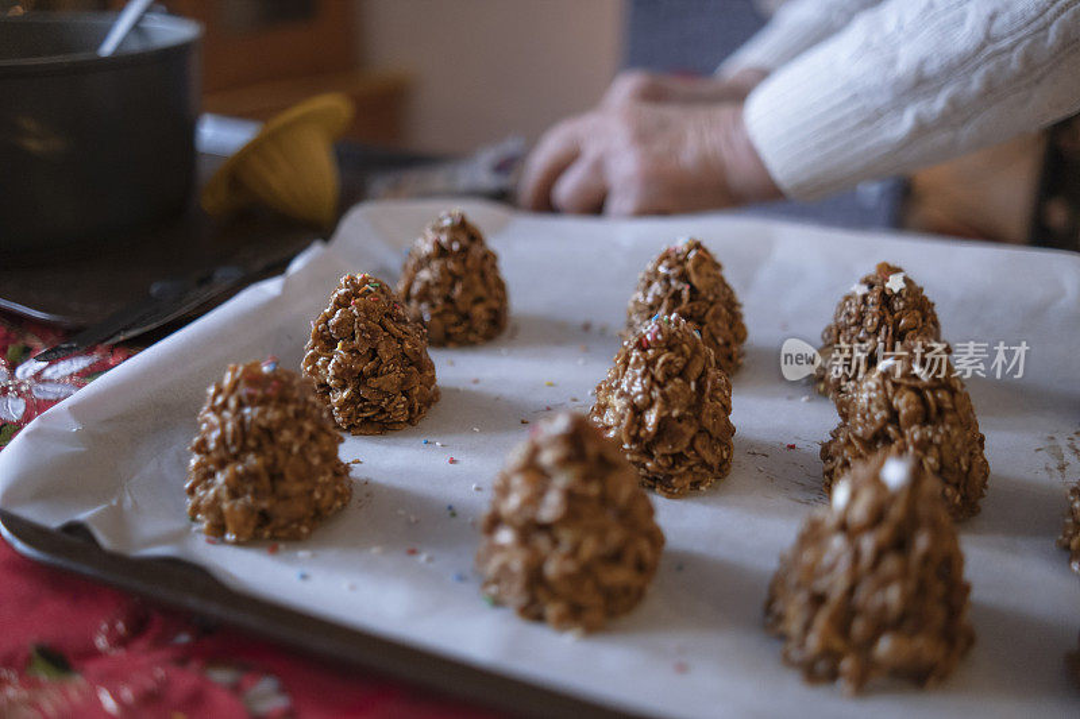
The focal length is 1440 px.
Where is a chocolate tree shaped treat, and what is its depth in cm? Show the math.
Pixel: (874, 582)
Opposite edges: (847, 689), (909, 455)
Apparent size = sqrt((909 - 847)^2 + (689 - 455)^2) = 242 px
Physical size ≈ 6.3 cm
Depth = focal length * physical size / apparent size = 1440 * 6.3 / 242 = 37.5 cm
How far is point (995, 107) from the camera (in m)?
0.539
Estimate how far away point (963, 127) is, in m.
0.549
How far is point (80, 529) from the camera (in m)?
0.413
